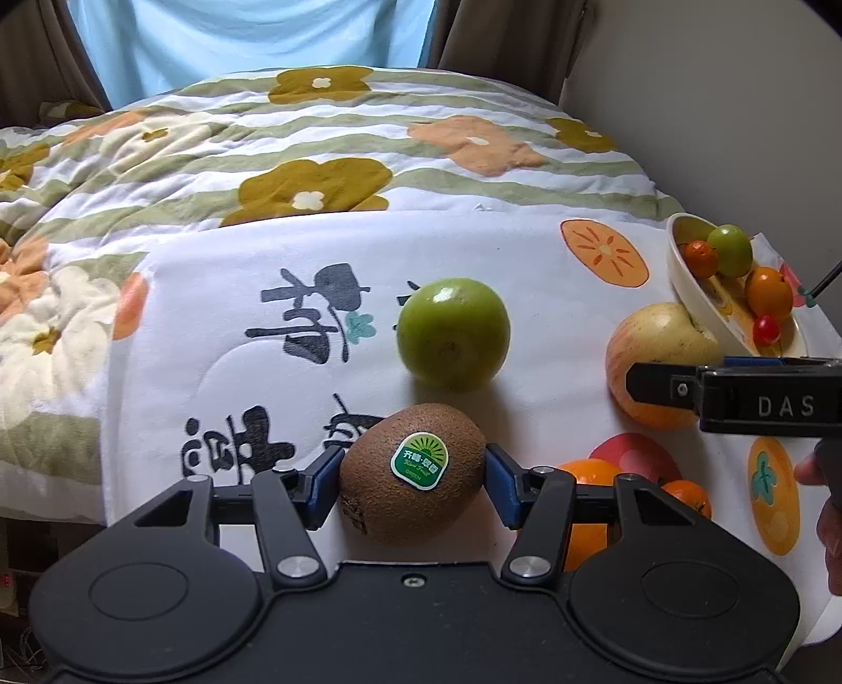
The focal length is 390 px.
Say whether the stickered kiwi appears up or down from the green fruit located at (452, 333) in the image.
down
For the printed cloth located at (221, 273) to reach the location of the green fruit located at (452, 333), what distances along the camera's left/right, up/down and forward/back are needed? Use inches.
5.1 inches right, then 1.6 inches down, then 1.9 inches back
Moving the stickered kiwi horizontally to reach the printed cloth located at (221, 273): right or left?
left
Which is it for the stickered kiwi to reach the printed cloth located at (221, 273): farther from the camera, or closer to it?
farther
Is the 1 inch opening of the gripper too small for the green fruit located at (452, 333)? Write 1 for yes and 0 for no.
1
